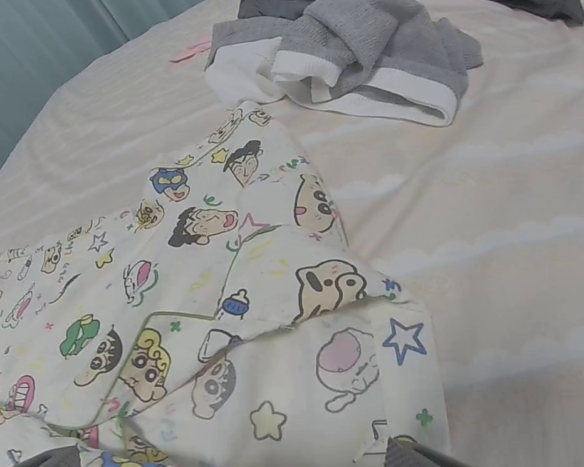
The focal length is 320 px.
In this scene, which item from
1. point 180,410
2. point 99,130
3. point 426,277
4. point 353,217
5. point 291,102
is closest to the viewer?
point 180,410

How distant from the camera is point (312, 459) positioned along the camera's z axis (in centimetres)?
14.0

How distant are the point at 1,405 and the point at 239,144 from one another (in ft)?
1.14

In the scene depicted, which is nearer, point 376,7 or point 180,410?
point 180,410

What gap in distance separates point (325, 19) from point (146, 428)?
1.219ft

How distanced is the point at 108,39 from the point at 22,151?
796 millimetres

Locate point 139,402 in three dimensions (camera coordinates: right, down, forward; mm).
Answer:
(-97, 109, 176)

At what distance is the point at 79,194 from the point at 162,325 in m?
0.34

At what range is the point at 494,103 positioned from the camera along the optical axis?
0.27m

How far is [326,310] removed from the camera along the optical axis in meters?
0.17

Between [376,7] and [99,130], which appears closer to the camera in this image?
[376,7]

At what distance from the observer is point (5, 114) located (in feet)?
4.26

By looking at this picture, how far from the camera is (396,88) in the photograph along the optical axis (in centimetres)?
28.8

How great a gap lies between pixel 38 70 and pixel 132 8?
56.4cm

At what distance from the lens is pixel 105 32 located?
119.1 centimetres

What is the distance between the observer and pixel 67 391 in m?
0.19

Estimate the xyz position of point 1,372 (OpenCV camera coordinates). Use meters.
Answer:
(-0.291, 0.133, 0.224)

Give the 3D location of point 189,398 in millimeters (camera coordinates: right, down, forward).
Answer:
(-60, 100, 174)

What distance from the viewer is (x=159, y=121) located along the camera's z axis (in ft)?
1.52

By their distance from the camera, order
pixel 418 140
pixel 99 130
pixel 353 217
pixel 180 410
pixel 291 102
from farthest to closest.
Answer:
pixel 99 130
pixel 291 102
pixel 418 140
pixel 353 217
pixel 180 410

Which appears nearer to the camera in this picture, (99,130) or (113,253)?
(113,253)

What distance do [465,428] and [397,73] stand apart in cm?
28.4

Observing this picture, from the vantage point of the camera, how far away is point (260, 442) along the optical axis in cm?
15.1
